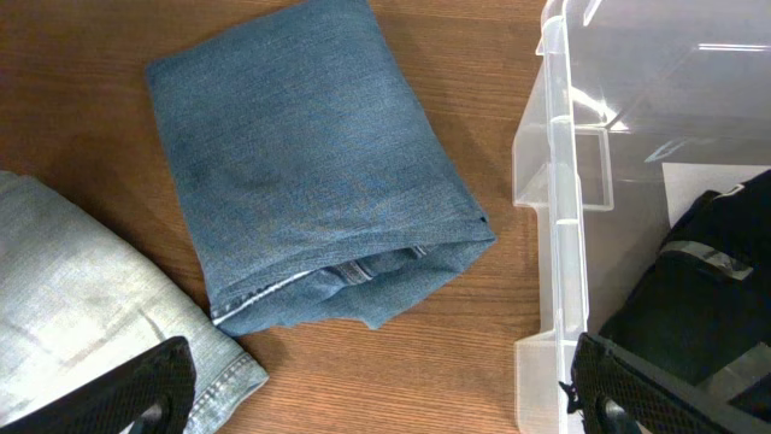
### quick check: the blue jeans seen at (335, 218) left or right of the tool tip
Left

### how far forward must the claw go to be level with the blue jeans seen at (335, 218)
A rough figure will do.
156 mm

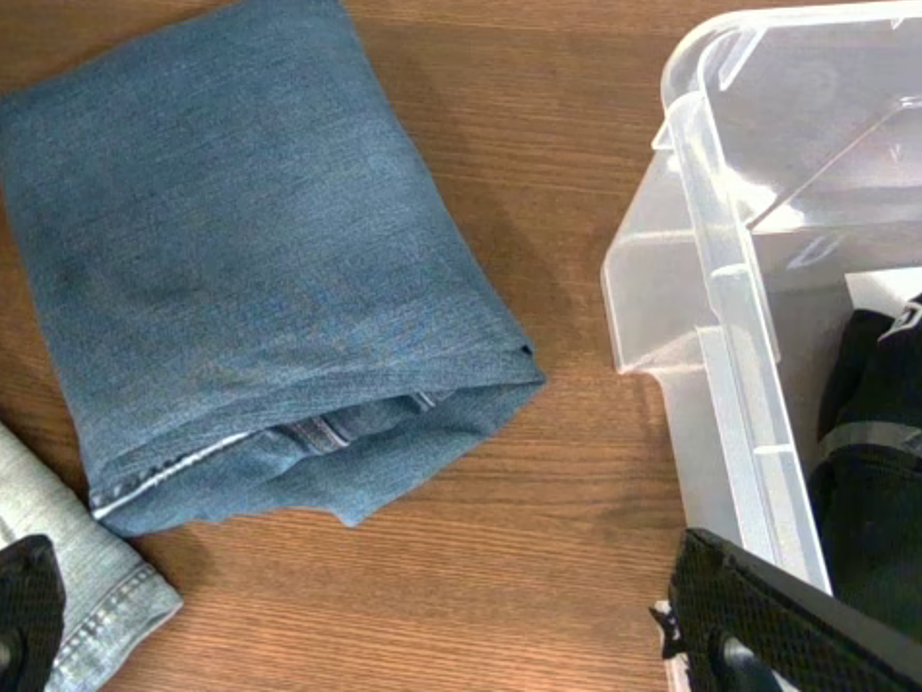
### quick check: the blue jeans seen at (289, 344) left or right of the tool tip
Left

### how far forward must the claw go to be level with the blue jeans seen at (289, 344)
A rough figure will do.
158 mm

